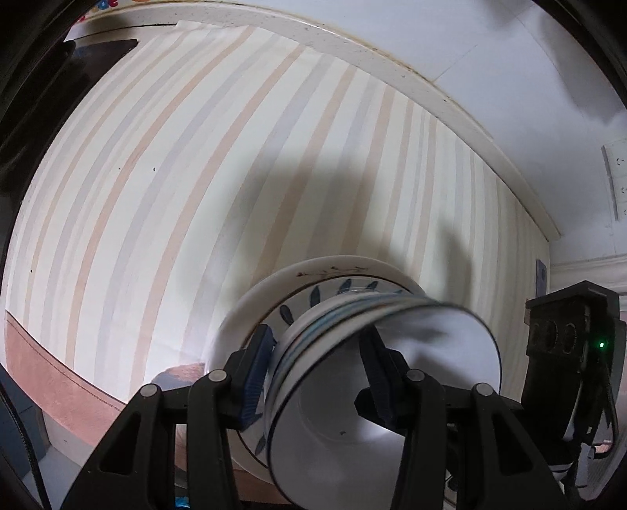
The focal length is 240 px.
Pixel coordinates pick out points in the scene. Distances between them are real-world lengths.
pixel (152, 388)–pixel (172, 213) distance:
14.5 centimetres
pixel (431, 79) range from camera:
22.9 centimetres
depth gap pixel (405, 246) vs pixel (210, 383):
16.4 centimetres
